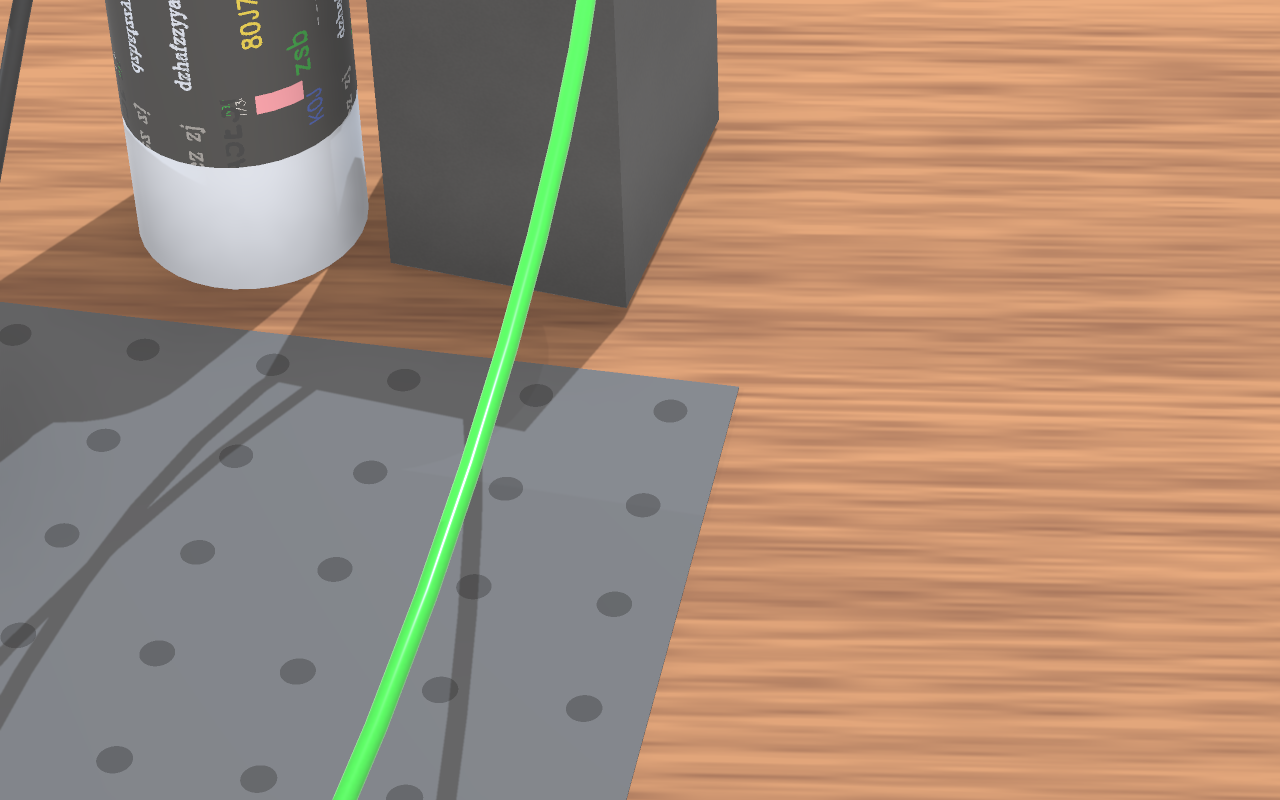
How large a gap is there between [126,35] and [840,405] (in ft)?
0.647

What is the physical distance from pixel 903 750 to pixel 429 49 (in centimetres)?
21.1

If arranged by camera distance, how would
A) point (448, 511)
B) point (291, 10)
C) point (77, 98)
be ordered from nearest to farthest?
point (448, 511)
point (291, 10)
point (77, 98)

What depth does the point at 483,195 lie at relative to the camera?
1.009 metres

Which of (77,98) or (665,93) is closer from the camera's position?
(665,93)

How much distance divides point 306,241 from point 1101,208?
0.205 metres

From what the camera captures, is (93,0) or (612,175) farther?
(93,0)

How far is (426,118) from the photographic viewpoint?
997 mm

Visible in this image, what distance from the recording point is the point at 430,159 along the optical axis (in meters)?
1.006

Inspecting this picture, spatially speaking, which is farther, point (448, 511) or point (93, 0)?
point (93, 0)

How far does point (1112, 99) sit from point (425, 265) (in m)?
0.193

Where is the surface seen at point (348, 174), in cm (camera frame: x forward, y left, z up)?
(102.9, 7.4, 5.7)

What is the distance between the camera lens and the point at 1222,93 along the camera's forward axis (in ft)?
3.542

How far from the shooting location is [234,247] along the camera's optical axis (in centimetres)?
102.3

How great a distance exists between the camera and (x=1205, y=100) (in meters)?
1.078

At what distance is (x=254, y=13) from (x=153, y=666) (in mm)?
161

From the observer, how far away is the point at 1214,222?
3.414 ft

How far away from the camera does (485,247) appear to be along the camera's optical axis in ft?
3.348

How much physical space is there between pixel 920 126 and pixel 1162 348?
0.348ft

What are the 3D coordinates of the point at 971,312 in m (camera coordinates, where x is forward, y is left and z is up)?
(1.017, -0.083, 0.022)

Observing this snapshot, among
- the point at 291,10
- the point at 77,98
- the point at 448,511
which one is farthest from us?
the point at 77,98

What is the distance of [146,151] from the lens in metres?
1.014

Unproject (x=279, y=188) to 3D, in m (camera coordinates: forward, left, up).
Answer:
(1.013, 0.090, 0.053)
